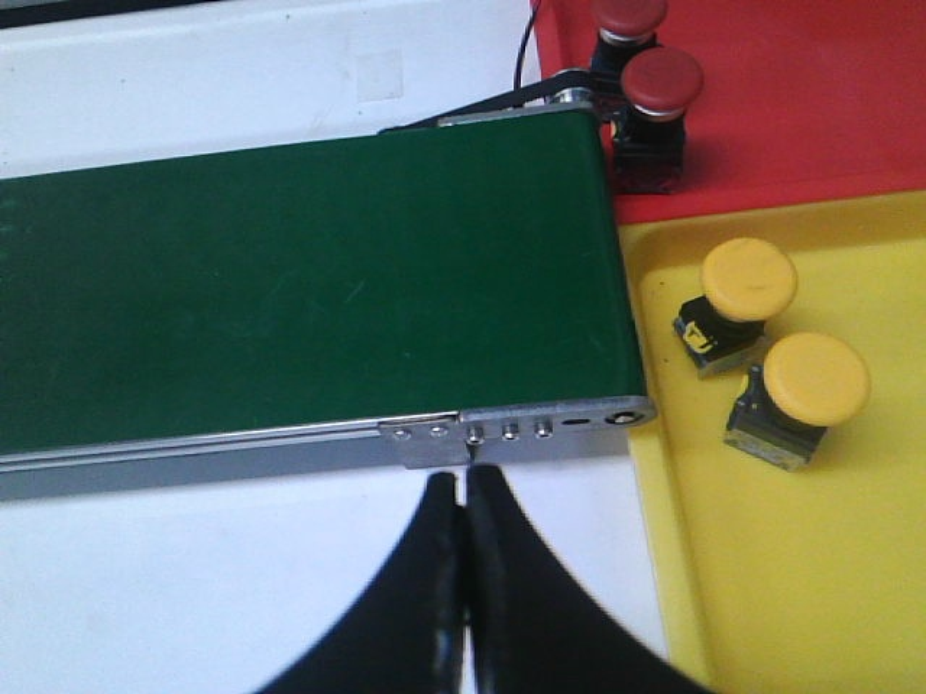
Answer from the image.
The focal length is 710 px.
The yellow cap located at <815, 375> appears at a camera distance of 27.7 cm.
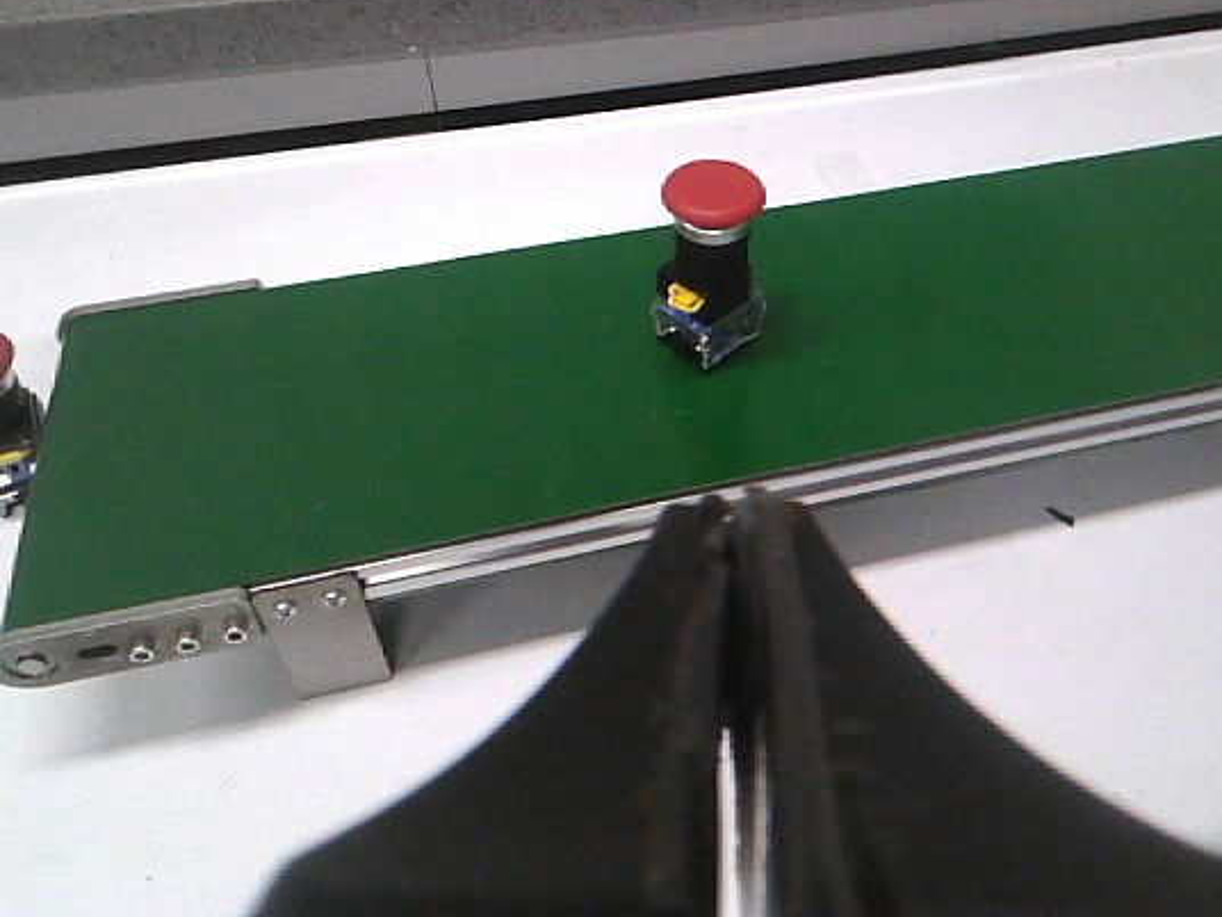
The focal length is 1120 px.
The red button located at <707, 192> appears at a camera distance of 40.1 cm.
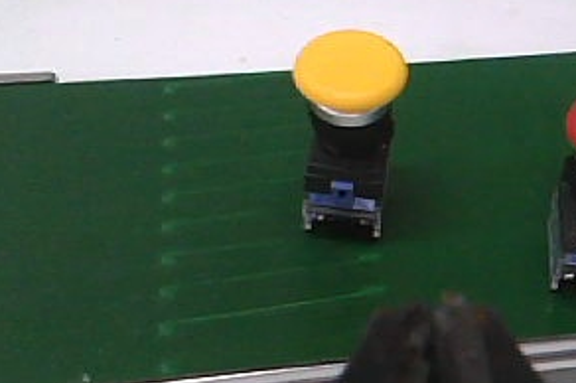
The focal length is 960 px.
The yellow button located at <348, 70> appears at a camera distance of 31.9 cm.
